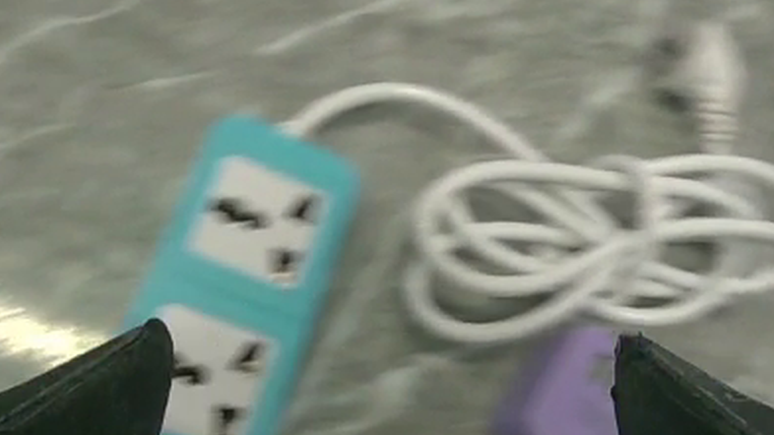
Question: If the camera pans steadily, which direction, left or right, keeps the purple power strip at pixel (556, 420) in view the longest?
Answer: right

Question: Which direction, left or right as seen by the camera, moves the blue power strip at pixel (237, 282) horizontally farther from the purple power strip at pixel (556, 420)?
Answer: left

